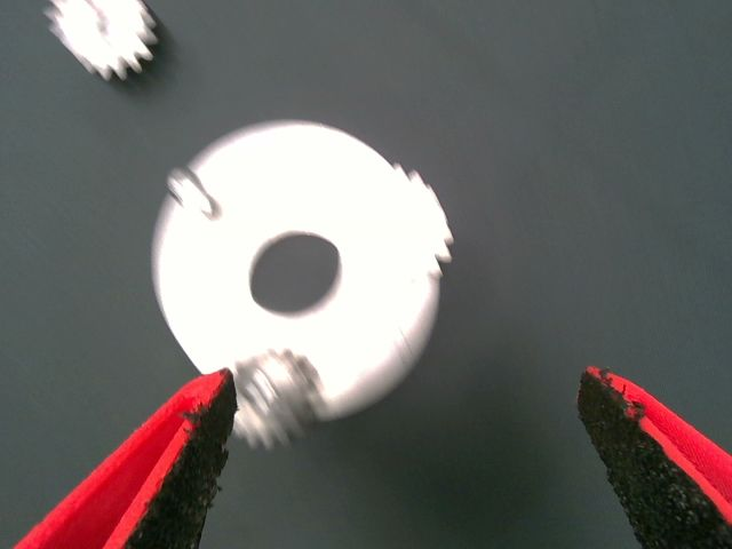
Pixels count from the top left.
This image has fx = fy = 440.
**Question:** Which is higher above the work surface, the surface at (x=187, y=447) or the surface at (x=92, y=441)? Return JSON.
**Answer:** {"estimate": "surface at (x=187, y=447)"}

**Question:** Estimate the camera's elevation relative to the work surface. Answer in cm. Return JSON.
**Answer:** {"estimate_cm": 21.8}

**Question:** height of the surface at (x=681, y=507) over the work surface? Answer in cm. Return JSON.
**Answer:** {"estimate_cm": 15.1}

